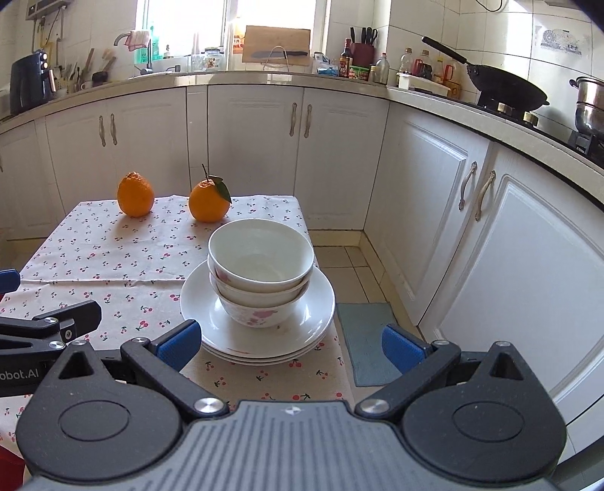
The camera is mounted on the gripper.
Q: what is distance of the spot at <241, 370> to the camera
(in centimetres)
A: The spot at <241, 370> sits about 29.3 cm away.
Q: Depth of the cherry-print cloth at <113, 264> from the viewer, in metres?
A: Approximately 0.408 m.
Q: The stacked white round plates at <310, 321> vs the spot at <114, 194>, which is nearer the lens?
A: That would be the stacked white round plates at <310, 321>.
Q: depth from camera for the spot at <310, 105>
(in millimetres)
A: 1025 mm, roughly.
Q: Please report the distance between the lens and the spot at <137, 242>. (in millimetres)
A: About 463 mm from the camera.
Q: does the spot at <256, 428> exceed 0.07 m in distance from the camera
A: nope
